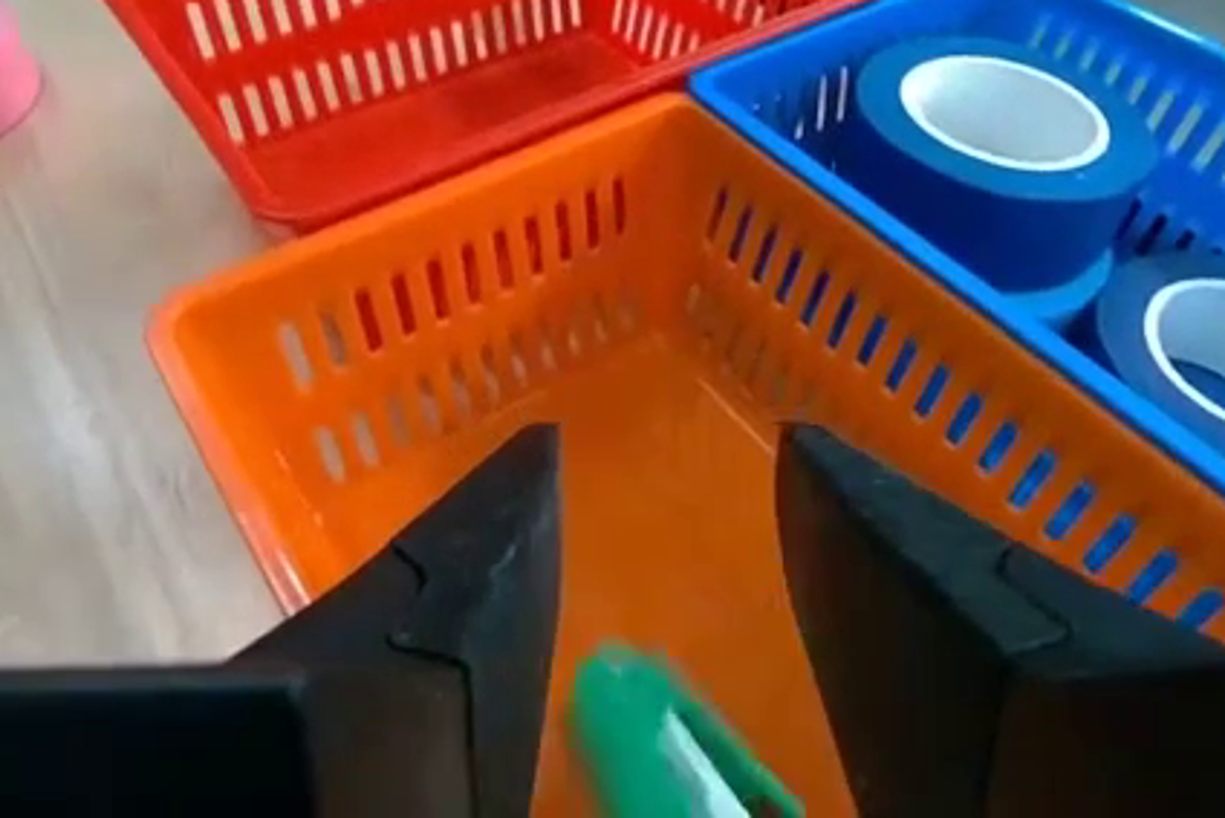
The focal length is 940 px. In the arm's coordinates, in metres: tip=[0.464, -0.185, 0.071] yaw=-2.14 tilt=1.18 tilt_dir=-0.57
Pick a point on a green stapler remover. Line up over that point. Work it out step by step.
Green stapler remover: at (660, 747)
Where the gripper would land: (659, 682)
Error right in the picture ≈ 0.000 m
Error up in the picture ≈ -0.011 m
Picture right, in the arm's axes = (cos(yaw), sin(yaw)) = (cos(-2.14), sin(-2.14)) = (-0.539, -0.842)
Picture up, in the arm's axes = (-sin(yaw), cos(yaw)) = (0.842, -0.539)
Move = error right * picture right + error up * picture up = 0.000 * (-0.539, -0.842) + (-0.011) * (0.842, -0.539) = (-0.009, 0.006) m
Target = tip + move = (0.464, -0.185) + (-0.009, 0.006) = (0.455, -0.179) m
Distance to move = sqrt((-0.009)^2 + 0.006^2) = 0.011 m
Lined up before moving (within 0.02 m)? 0.011 < 0.02, so yes
